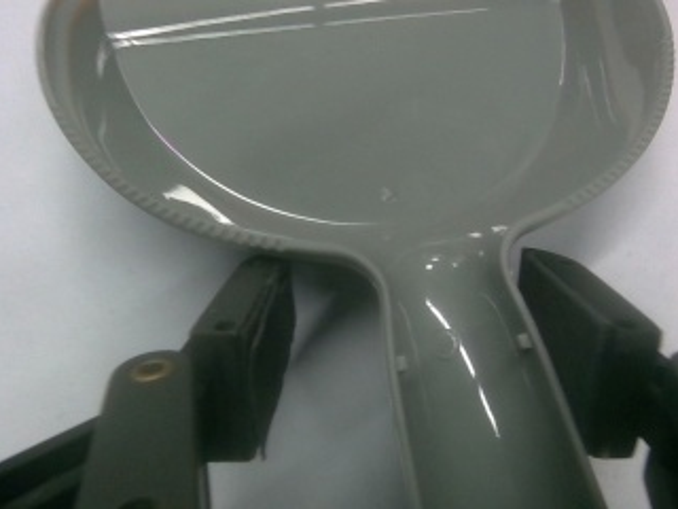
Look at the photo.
Determine whether the surface at (422,30) or the surface at (528,145) is closer to the camera.
Answer:
the surface at (528,145)
depth of the surface at (295,474)
A rough figure will do.
Answer:
around 11 cm
depth check: the surface at (73,168) vs the surface at (607,259), which is farther
Answer:
the surface at (73,168)
camera to the surface at (238,172) distance pls
A rough figure will do.
Answer:
around 13 cm
